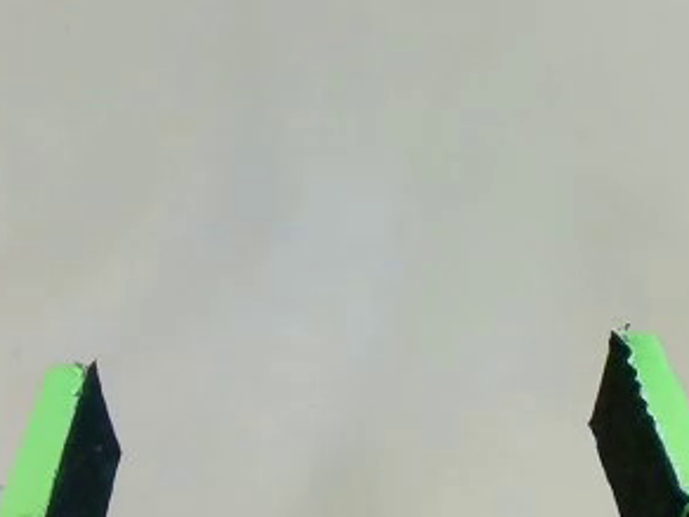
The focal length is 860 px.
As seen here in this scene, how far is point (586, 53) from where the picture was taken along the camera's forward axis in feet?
1.451

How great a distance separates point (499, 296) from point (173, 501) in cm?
17.2

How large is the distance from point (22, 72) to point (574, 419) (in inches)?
11.78

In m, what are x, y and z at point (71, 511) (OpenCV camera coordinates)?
(-0.037, 0.036, 0.112)

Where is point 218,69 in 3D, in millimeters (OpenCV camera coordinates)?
(-58, -87, 385)

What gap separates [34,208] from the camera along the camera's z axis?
348mm

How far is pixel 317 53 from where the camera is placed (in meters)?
0.400

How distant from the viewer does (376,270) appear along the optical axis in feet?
1.249

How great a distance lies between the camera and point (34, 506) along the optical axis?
0.337 ft

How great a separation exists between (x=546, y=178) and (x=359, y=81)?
0.104 meters

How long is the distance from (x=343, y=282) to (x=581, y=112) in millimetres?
161

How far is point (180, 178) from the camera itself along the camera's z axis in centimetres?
36.8

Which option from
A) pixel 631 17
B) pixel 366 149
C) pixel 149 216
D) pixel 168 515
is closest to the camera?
pixel 168 515

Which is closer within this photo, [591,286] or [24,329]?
[24,329]

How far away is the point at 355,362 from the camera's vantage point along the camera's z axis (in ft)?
1.206

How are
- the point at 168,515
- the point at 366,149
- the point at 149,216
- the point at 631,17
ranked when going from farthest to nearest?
the point at 631,17
the point at 366,149
the point at 149,216
the point at 168,515

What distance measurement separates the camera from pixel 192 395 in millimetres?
347

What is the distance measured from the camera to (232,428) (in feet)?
1.141

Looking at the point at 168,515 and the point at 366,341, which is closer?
the point at 168,515

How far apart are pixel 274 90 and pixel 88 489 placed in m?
0.292

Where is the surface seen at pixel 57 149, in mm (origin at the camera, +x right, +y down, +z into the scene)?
(-125, -46, 357)

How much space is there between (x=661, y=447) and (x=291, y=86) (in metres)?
0.309

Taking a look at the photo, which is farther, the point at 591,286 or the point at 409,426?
the point at 591,286
